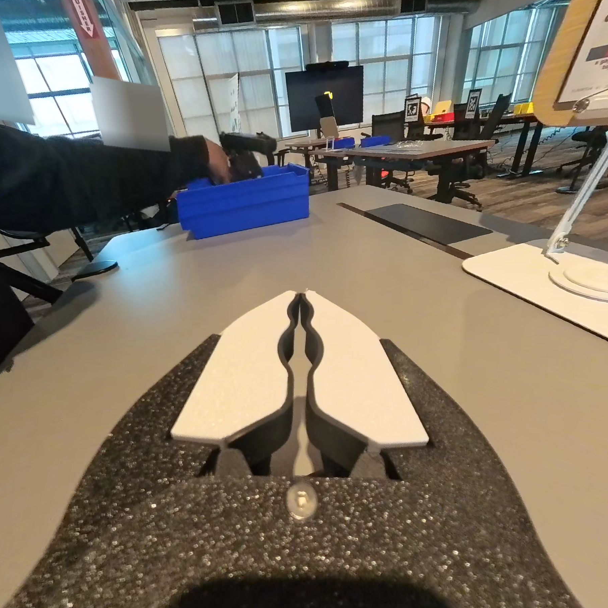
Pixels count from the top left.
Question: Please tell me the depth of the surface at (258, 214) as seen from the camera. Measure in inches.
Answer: 23.9 in

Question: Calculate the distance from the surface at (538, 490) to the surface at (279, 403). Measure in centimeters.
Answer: 17.1 cm

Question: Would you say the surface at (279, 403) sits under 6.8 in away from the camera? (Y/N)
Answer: Y

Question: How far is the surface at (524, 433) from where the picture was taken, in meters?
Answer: 0.173 m

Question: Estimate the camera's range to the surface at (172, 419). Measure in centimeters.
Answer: 6.5 cm

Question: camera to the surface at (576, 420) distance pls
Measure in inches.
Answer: 6.9 in

